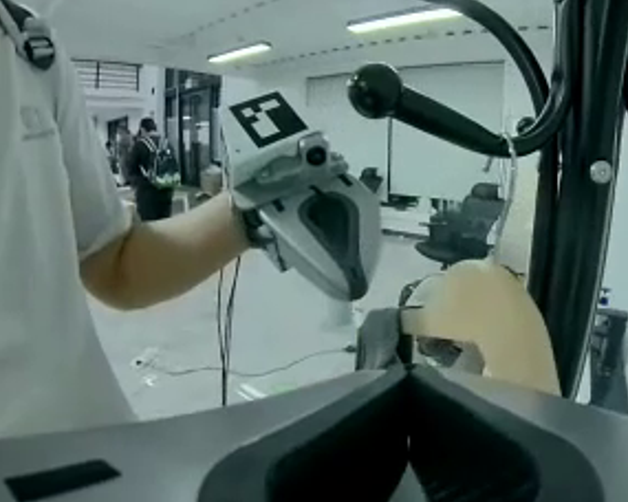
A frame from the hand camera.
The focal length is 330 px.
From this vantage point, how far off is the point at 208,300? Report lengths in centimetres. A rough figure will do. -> 310 cm or so.
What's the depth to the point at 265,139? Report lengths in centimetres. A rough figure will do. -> Estimated at 29 cm.
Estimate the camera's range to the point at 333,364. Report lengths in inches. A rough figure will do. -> 85 in or so.
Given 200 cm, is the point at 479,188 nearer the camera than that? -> No
